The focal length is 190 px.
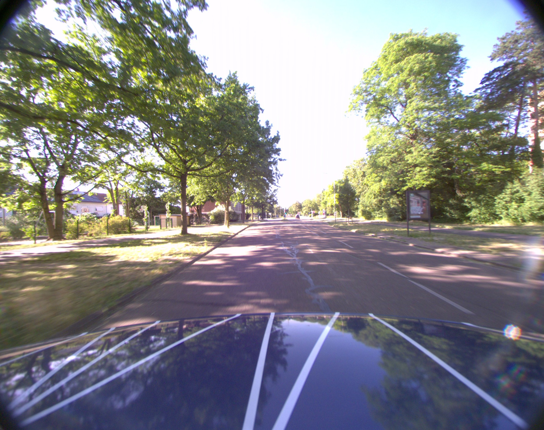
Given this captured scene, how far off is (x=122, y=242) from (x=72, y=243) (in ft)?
10.3

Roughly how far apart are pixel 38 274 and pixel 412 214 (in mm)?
17885

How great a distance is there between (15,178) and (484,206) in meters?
38.6

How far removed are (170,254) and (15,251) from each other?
9.59 m

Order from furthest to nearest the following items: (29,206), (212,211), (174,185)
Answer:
(212,211), (174,185), (29,206)

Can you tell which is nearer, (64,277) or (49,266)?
(64,277)

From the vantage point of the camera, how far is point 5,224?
812 inches

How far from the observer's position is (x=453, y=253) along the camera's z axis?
7.95m

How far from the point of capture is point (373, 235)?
48.0 ft

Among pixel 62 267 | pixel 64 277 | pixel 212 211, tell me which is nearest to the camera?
pixel 64 277

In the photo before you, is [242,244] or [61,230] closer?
[242,244]

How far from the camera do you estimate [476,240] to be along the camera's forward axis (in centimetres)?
1020

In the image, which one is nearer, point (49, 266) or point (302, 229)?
point (49, 266)

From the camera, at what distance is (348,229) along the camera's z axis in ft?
67.0

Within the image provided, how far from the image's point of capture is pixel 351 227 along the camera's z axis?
2088cm

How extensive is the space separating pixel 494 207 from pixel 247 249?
23.2m

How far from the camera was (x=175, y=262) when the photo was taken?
7213 millimetres

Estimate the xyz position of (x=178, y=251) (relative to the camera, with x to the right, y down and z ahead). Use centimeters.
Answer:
(-464, 167, 937)

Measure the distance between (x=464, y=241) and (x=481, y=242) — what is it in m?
0.74

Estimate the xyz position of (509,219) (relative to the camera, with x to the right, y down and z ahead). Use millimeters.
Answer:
(20840, 238, 16866)

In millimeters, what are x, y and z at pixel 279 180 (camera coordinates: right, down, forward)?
(1037, -5673, 29517)

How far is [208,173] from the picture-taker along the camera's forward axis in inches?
799

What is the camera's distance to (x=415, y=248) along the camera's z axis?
9620 millimetres
